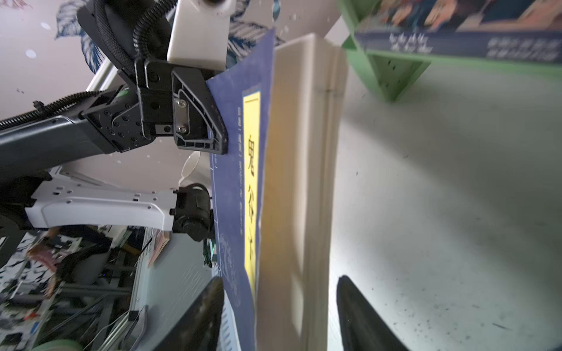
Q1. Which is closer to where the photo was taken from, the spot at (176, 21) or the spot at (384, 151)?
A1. The spot at (176, 21).

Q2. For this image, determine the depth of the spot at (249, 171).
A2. 0.099 meters.

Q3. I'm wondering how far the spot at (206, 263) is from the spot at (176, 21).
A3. 0.482 meters.

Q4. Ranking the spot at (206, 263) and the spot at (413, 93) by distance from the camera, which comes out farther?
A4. The spot at (206, 263).

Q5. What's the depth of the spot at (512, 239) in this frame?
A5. 0.191 meters.

